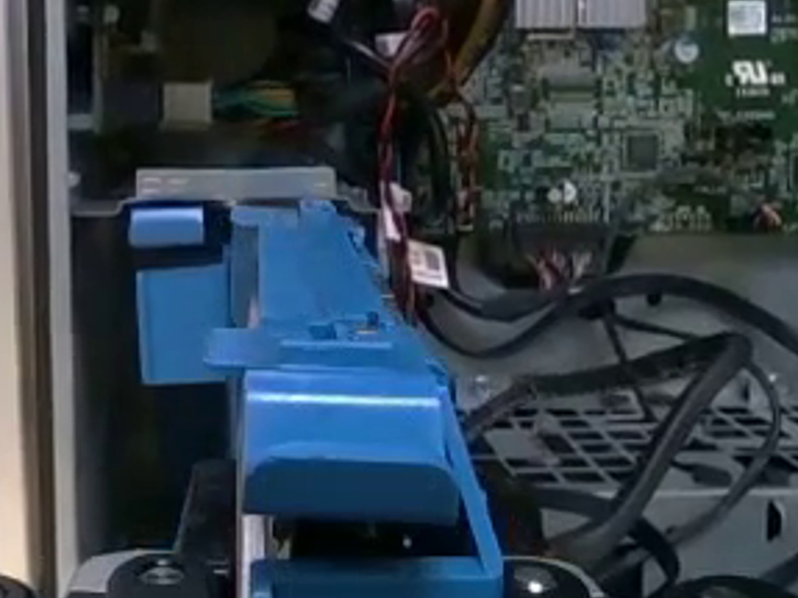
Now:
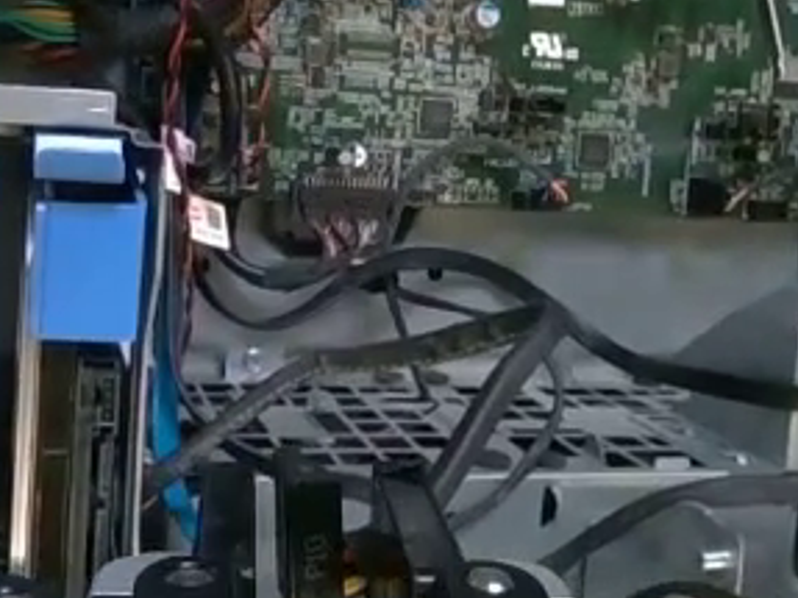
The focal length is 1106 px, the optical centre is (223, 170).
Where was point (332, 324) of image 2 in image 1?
[555, 350]
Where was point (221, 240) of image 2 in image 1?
[440, 279]
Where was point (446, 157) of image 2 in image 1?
[654, 187]
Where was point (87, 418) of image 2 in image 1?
hidden
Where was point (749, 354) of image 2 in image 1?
out of view
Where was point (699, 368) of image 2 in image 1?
out of view
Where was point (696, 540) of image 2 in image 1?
out of view
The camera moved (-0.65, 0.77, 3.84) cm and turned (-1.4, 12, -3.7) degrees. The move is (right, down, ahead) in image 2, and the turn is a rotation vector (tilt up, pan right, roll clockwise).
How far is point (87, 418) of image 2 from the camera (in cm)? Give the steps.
Same point in image 1: hidden, so can't triangulate
Estimated depth ≈ 21.4 cm
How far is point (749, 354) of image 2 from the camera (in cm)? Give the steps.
Same point in image 1: out of view, so can't triangulate
Estimated depth ≈ 32.2 cm
